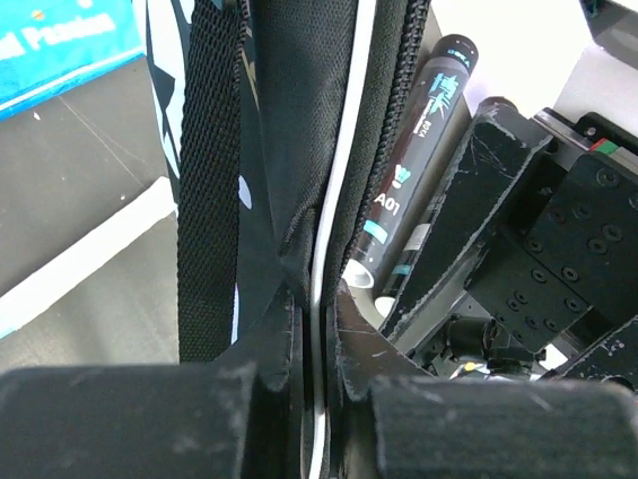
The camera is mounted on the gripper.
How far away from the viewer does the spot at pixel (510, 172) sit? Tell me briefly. 130mm, roughly.
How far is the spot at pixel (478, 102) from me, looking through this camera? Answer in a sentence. Its depth is about 728mm.
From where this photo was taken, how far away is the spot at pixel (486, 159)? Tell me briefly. Roughly 135mm from the viewpoint.
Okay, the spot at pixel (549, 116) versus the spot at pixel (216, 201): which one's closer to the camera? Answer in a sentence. The spot at pixel (216, 201) is in front.
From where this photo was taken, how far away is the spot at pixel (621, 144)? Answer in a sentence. It's roughly 127mm from the lens.
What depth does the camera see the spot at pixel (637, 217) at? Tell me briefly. About 121mm from the camera.
